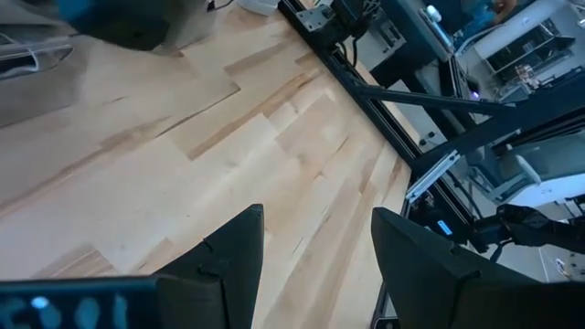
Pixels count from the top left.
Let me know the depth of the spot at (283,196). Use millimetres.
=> 460 mm
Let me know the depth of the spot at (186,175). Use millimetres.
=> 363 mm
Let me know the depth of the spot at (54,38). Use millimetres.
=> 327 mm
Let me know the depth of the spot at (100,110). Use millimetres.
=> 328 mm
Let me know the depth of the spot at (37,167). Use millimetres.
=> 266 mm
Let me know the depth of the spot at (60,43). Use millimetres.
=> 332 mm
